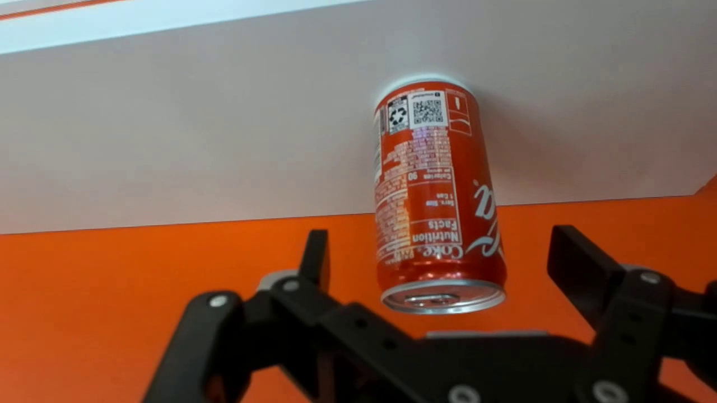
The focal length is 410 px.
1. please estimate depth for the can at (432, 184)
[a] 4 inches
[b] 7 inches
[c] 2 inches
[b]
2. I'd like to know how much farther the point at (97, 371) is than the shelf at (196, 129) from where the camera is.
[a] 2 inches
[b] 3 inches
[b]
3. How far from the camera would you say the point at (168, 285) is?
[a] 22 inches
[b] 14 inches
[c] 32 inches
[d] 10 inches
[b]
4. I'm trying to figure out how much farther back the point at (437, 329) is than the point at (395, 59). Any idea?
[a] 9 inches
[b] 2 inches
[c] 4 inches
[c]
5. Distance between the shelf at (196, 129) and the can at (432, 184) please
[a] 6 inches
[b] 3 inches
[a]
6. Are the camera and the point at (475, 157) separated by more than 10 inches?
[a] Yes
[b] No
[b]
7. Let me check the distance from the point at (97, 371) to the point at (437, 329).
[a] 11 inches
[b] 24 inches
[a]
